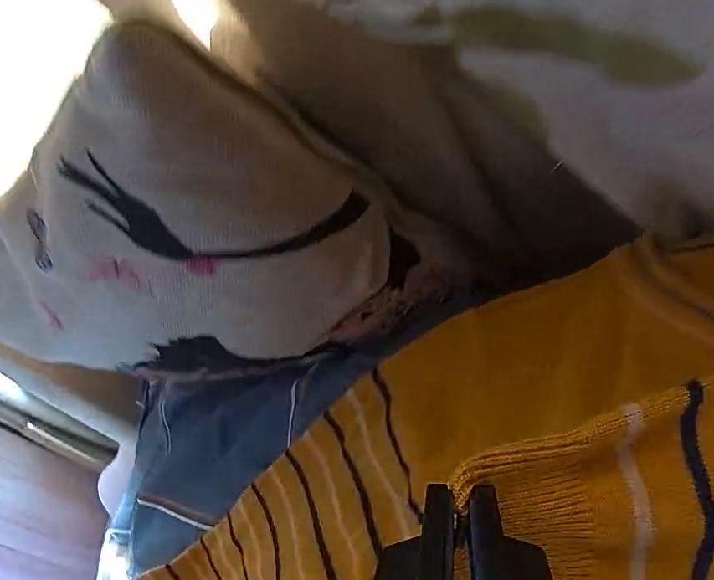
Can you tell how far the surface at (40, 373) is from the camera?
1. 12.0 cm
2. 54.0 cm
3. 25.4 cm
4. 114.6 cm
2.
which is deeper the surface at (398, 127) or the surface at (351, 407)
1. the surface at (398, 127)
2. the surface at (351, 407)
2.
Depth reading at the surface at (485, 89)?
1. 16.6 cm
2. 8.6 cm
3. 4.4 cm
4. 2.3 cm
1.
